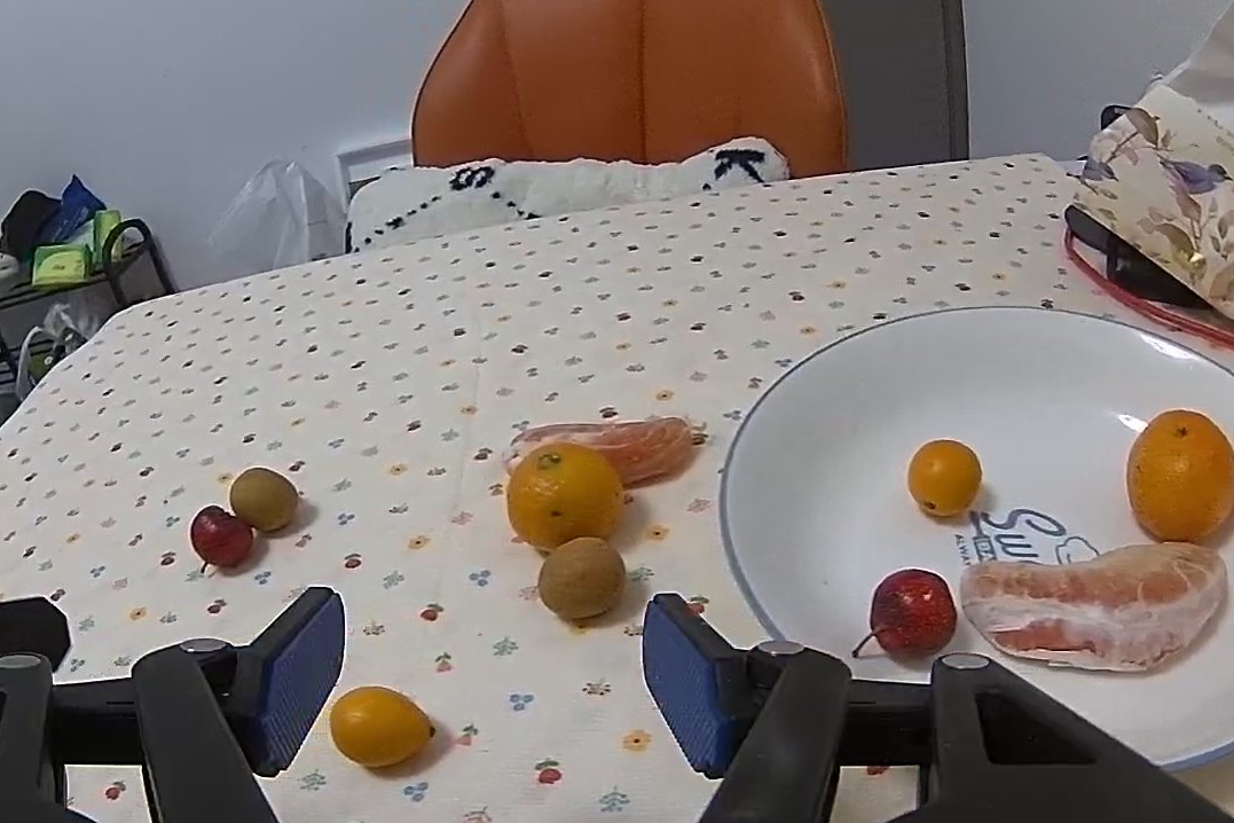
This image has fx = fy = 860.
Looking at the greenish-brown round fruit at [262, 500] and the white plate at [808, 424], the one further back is the greenish-brown round fruit.
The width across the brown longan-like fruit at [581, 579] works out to 2.8 cm.
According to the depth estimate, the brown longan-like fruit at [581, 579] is 25.8 cm from the camera.
